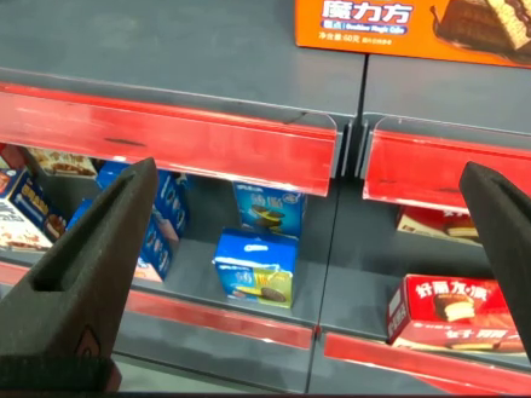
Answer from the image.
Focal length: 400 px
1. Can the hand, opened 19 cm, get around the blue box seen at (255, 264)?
yep
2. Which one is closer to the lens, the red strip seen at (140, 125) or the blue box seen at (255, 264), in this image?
red strip
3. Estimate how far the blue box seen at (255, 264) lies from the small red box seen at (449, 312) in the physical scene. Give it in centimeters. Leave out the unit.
23.1
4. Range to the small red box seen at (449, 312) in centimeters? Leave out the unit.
45.1
